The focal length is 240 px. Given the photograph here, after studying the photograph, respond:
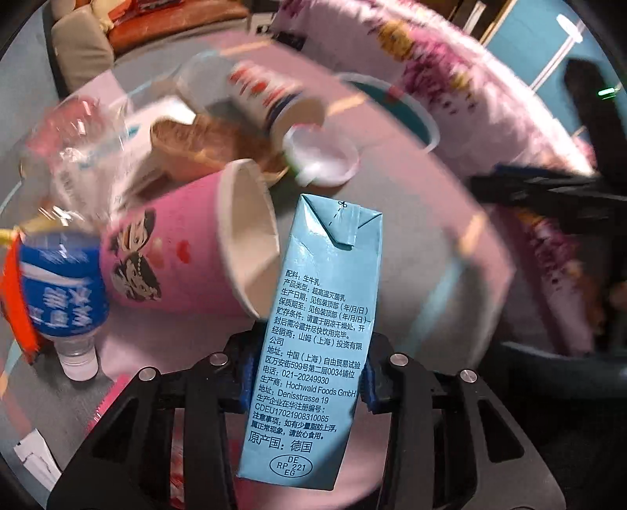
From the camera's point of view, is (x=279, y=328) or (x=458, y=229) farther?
(x=458, y=229)

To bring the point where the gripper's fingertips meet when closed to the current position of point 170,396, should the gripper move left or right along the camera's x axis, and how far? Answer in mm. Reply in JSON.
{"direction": "left", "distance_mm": 45}

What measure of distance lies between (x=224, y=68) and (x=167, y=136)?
0.677ft

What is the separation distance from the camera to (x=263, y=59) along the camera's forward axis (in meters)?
0.26

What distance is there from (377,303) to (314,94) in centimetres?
17.1

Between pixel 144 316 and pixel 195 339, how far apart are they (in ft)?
0.13

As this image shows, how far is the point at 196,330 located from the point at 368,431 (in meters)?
0.14

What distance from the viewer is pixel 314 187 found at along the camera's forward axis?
191mm

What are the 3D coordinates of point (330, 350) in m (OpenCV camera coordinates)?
(0.008, 0.033, 0.079)

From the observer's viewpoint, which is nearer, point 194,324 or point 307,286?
point 307,286

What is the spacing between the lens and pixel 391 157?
22.7cm

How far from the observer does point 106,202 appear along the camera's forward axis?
0.389 feet

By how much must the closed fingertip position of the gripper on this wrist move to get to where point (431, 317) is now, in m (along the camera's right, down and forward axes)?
(0.101, 0.016, 0.042)

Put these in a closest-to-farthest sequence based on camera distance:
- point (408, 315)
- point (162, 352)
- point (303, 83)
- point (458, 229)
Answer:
point (162, 352)
point (408, 315)
point (458, 229)
point (303, 83)

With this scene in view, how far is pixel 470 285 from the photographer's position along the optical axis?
0.636 ft

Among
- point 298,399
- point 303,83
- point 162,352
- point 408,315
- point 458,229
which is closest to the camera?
point 298,399

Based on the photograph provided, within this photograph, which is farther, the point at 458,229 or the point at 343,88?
the point at 343,88

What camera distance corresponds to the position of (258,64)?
0.25 meters

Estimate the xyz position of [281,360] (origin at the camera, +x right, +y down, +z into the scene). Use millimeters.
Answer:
(-8, 36, 77)

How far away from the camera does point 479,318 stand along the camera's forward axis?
0.18 meters

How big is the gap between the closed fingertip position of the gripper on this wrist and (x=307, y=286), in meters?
0.05

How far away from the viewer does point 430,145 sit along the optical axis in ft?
1.12

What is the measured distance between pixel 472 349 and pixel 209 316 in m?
0.22

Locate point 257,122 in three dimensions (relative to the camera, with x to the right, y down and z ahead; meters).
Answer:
(-0.042, -0.113, 0.180)

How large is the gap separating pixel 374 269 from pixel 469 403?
0.203 ft

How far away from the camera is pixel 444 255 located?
0.20 m

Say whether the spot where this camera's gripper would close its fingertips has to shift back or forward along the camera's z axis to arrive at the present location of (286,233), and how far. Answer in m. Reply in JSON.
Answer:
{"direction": "forward", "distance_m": 0.040}
